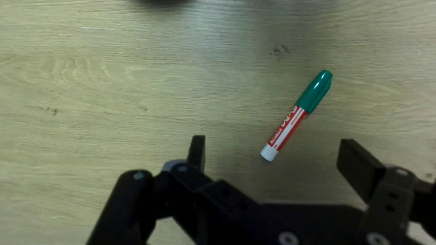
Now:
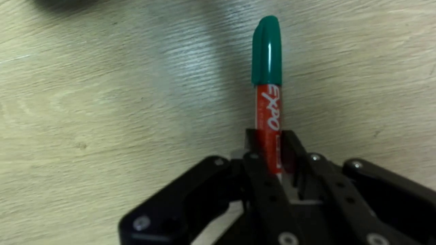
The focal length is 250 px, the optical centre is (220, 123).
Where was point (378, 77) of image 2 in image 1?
[349, 122]
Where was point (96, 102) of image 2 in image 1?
[160, 82]
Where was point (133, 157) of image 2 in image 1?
[179, 126]
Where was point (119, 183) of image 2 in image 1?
[165, 139]
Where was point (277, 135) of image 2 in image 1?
moved
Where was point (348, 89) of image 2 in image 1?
[328, 124]
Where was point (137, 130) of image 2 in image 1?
[185, 110]
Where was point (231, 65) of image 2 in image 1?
[261, 86]
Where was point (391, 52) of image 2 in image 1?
[363, 110]
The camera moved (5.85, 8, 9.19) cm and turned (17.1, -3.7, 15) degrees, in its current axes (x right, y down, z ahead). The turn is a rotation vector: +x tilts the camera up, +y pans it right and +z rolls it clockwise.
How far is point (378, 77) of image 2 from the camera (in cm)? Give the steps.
Match in image 1: (349, 122)
Lens distortion: small
Corrected for the turn = (349, 122) rotated by (-17.1, 3.7, -15) degrees = (379, 161)
Parallax in y = 161 - 77 = 84 px
Pixels from centre = 161 - 123 = 38 px
Depth = (focal length × move down - pixels from centre × move ahead) / parallax = (250 × 8 - 38 × 9.19) / 84 = (2000 - 349.22) / 84 = 1650.78 / 84 = 19.7 cm
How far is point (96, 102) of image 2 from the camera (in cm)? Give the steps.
Match in image 1: (160, 82)
Lens distortion: small
Corrected for the turn = (160, 82) rotated by (-17.1, 3.7, -15) degrees = (178, 171)
Parallax in x = 178 - 96 = 82 px
Pixels from centre = 178 - 220 = -42 px
Depth = (focal length × move right - pixels from centre × move ahead) / parallax = (250 × 5.85 - (-42) × 9.19) / 82 = (1462.5 - (-385.98)) / 82 = 1848.48 / 82 = 22.5 cm
